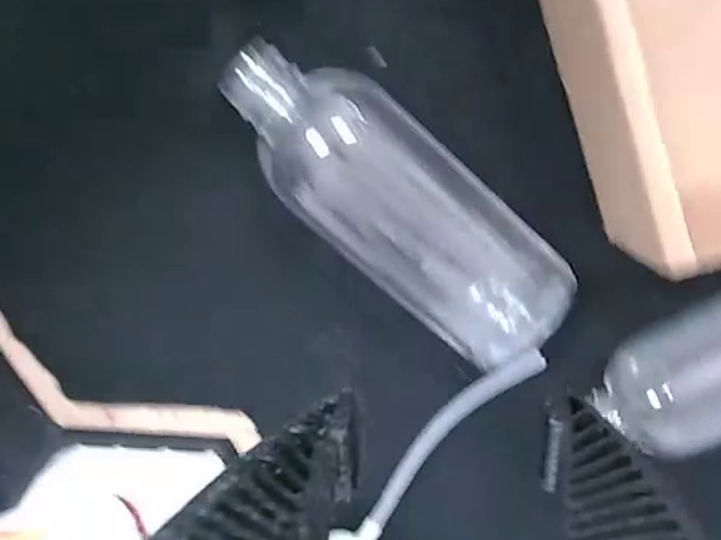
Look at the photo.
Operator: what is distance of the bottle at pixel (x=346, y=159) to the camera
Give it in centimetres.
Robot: 18.1 centimetres.
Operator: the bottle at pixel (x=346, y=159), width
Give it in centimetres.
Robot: 4.2 centimetres.
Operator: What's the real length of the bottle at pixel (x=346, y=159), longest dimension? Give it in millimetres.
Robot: 123 millimetres.
